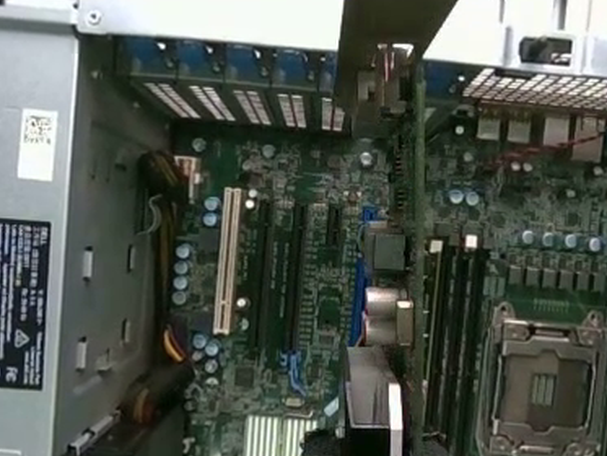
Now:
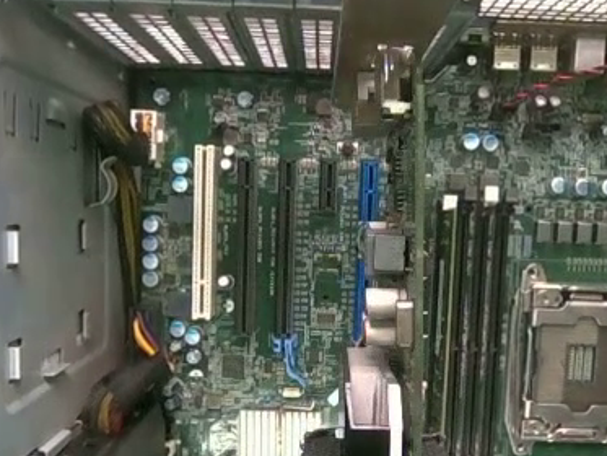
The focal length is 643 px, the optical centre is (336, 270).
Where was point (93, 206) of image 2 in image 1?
[140, 234]
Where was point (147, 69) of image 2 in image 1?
[188, 122]
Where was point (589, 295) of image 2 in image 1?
[552, 331]
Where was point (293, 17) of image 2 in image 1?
[316, 95]
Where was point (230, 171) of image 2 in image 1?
[252, 210]
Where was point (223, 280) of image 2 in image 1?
[241, 302]
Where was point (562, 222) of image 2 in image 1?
[530, 268]
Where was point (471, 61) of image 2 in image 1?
[459, 130]
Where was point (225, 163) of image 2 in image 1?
[249, 203]
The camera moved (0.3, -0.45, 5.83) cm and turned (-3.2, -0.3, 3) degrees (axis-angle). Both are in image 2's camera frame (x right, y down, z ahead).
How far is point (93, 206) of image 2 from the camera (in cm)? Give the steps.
Same point in image 1: (140, 234)
Lens distortion: small
With the camera's turn undone = (140, 234) rotated by (3.2, 0.3, -3) degrees = (140, 208)
Shift in x = 140 − 93 = 47 px
Pixels from centre = 140 − 336 = -196 px
Depth = (focal length × move right − pixels from centre × move ahead) / shift = (643 × 0.3 − (-196) × 5.83) / 47 = (192.9 − (-1142.68)) / 47 = 1335.58 / 47 = 28.4 cm
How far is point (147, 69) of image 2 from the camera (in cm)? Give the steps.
Same point in image 1: (188, 122)
Lens distortion: small
With the camera's turn undone = (188, 122) rotated by (3.2, 0.3, -3) degrees = (181, 92)
Shift in x = 181 − 147 = 34 px
Pixels from centre = 181 − 336 = -155 px
Depth = (focal length × move right − pixels from centre × move ahead) / shift = (643 × 0.3 − (-155) × 5.83) / 34 = (192.9 − (-903.65)) / 34 = 1096.55 / 34 = 32.3 cm
